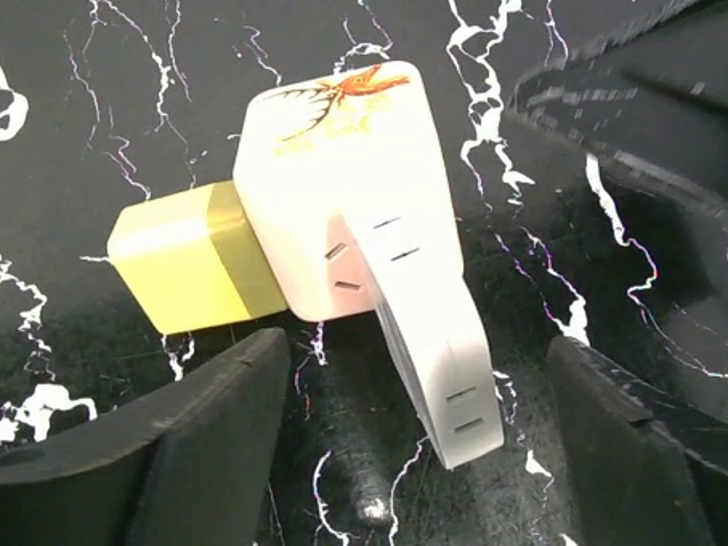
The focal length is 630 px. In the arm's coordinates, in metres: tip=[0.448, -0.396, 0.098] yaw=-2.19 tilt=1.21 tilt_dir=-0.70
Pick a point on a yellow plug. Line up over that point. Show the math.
Yellow plug: at (188, 256)
Going straight down, the gripper lands at: (419, 355)
Error right in the picture ≈ -0.062 m
Error up in the picture ≈ 0.034 m
Picture right, in the arm's axes = (cos(yaw), sin(yaw)) = (cos(-2.19), sin(-2.19)) = (-0.580, -0.814)
Picture up, in the arm's axes = (-sin(yaw), cos(yaw)) = (0.814, -0.580)
Move = error right * picture right + error up * picture up = -0.062 * (-0.580, -0.814) + 0.034 * (0.814, -0.580) = (0.064, 0.031) m
Target = tip + move = (0.448, -0.396) + (0.064, 0.031) = (0.512, -0.365) m
Length of the move = sqrt(0.064^2 + 0.031^2) = 0.071 m
Already lined up (within 0.02 m)? 0.071 >= 0.02, so no
